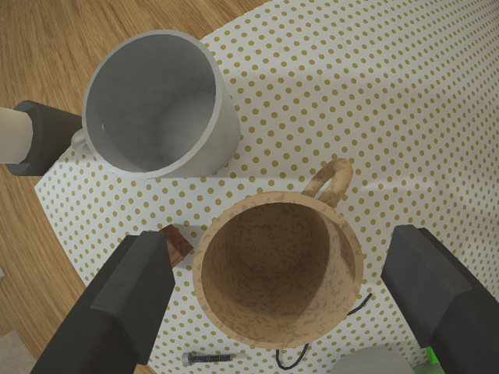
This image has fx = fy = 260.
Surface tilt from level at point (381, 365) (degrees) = 90
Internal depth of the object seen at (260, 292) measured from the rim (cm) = 9
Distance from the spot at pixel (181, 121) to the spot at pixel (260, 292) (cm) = 15
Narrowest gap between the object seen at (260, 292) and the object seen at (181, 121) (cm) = 3
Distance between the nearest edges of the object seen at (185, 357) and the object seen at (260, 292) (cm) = 9
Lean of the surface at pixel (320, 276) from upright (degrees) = 4
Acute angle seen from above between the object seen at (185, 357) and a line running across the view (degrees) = 10
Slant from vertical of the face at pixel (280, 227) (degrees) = 90
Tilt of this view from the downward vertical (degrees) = 4
